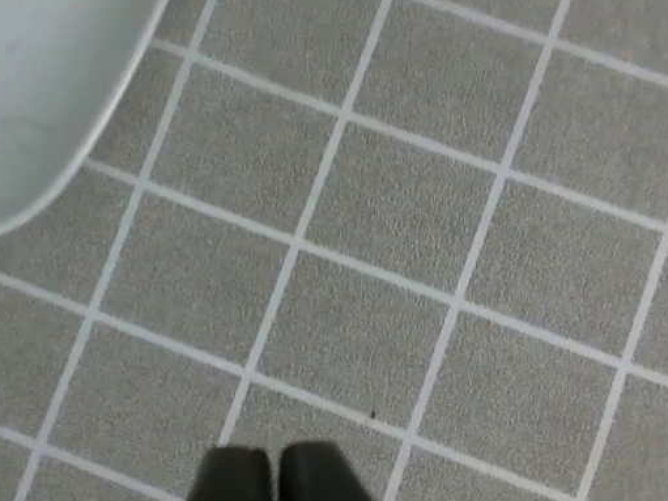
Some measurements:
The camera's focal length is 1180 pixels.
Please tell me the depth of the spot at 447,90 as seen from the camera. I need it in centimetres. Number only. 34.5
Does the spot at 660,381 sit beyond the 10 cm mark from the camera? Yes
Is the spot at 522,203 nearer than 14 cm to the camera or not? No
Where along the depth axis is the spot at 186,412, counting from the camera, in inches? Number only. 12.9
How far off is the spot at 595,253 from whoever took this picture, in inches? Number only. 13.4
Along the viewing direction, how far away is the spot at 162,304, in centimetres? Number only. 33.2
